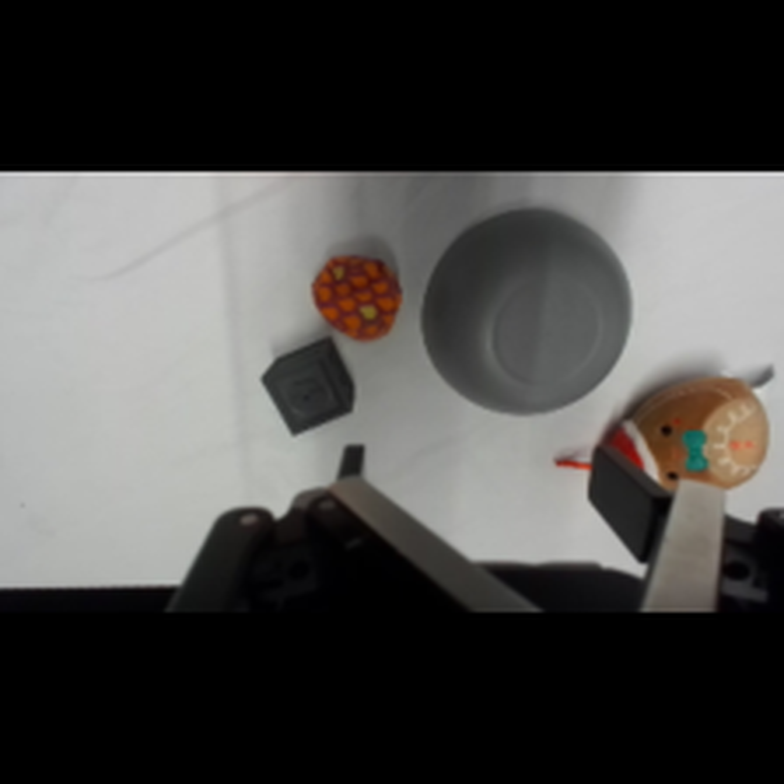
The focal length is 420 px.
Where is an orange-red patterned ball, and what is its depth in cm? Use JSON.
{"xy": [358, 292], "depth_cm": 32.0}
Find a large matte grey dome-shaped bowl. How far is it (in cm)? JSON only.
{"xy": [526, 313], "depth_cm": 31.3}
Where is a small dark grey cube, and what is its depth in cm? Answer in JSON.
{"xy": [309, 383], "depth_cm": 33.9}
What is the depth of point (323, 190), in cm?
33.6
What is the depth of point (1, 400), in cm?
38.4
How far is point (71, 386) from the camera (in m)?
0.382
